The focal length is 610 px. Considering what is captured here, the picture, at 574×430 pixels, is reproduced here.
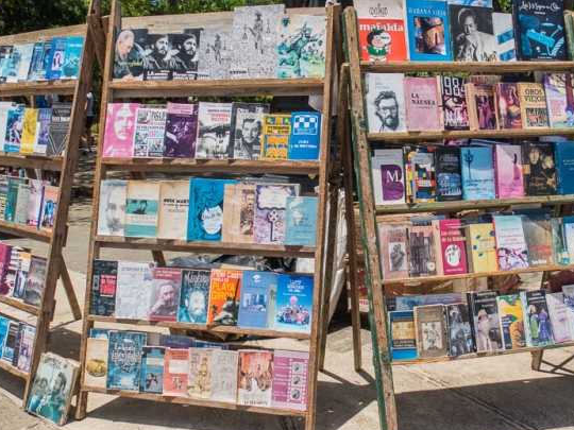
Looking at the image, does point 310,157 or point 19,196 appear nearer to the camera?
point 310,157

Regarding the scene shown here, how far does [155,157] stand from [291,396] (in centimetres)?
139

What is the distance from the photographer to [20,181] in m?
3.80

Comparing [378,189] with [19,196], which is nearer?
[378,189]

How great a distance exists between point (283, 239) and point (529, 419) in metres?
1.60

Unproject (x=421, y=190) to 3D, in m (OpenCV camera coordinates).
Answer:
(0.67, -0.12, 3.02)

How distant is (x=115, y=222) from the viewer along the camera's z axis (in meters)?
3.31

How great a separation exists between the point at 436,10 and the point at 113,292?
2.21m

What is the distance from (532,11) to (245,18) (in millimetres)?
1507

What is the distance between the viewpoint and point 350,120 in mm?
3271

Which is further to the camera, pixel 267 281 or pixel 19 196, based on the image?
pixel 19 196

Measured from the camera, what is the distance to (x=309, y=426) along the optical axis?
2.93m

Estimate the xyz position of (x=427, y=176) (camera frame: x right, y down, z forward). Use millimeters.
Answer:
(702, -191, 3016)

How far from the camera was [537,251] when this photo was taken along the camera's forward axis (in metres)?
3.11

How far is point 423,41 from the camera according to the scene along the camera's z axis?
3.01m

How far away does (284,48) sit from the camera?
3.06 meters

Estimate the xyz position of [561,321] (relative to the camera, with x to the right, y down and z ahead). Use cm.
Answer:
(143, 55, 313)

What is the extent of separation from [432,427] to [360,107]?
5.41 feet

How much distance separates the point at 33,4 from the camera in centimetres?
1737

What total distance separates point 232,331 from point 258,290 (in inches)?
9.5

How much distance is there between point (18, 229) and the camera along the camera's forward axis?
3766mm
